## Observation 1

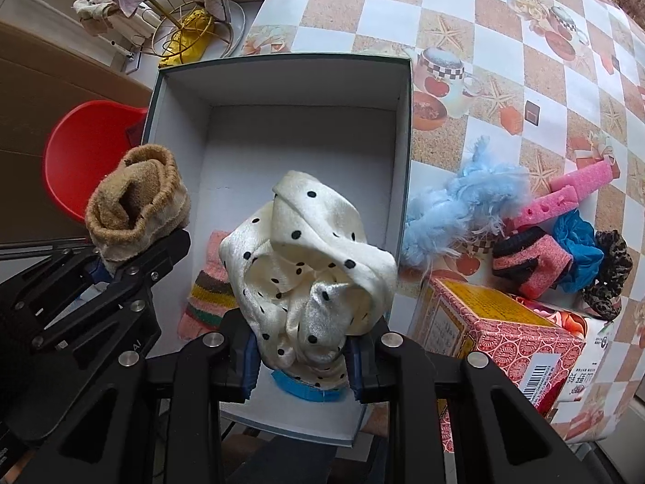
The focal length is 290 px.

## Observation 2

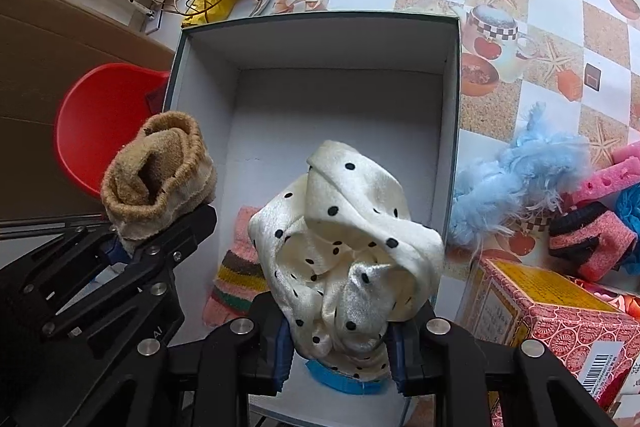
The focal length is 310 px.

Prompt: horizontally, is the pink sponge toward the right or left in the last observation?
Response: right

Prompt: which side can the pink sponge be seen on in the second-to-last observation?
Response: right

